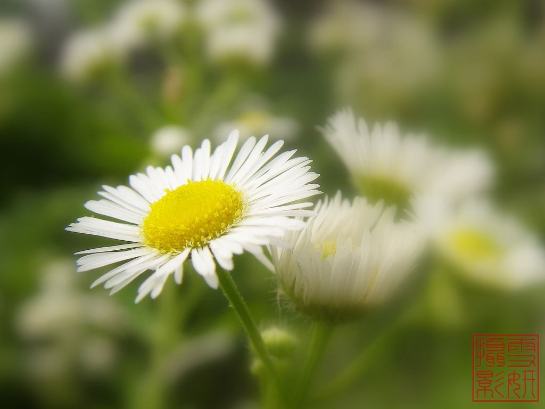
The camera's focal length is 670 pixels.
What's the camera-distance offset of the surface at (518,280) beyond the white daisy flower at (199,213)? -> Around 3.3 cm, I think.
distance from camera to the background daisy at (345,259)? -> Roughly 5.5 cm from the viewpoint.
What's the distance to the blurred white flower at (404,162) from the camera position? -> I'd estimate 8.5 cm.
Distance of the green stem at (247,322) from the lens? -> About 5.5 cm from the camera.
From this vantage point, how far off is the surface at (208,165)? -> Roughly 6.9 cm from the viewpoint.
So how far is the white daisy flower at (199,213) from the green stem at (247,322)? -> Best guess: 1.1 cm.
